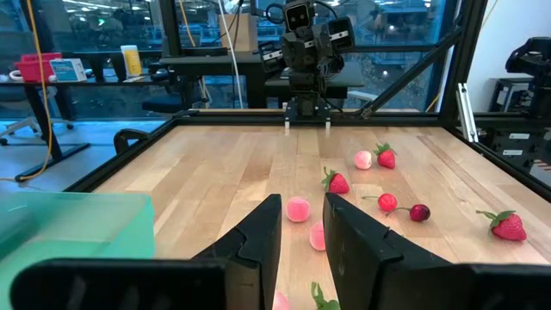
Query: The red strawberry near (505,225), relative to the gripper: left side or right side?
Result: right
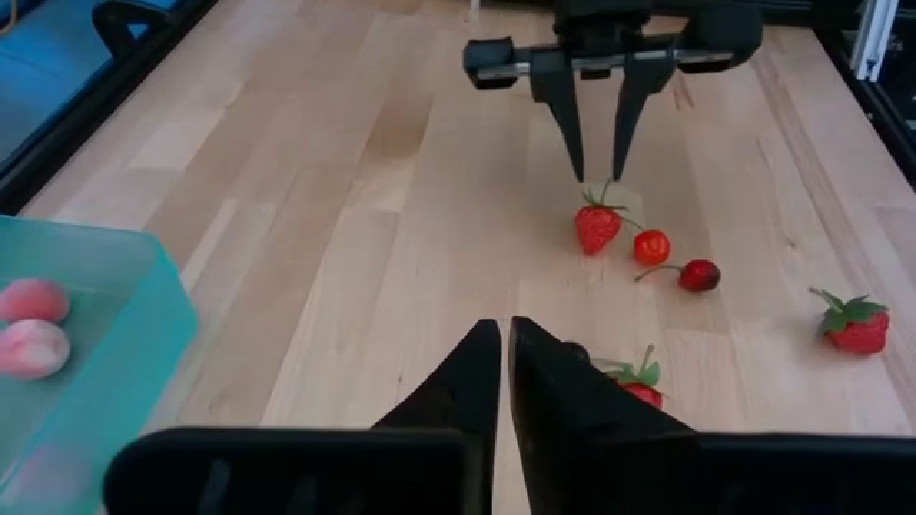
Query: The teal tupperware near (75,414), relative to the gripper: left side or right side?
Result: left
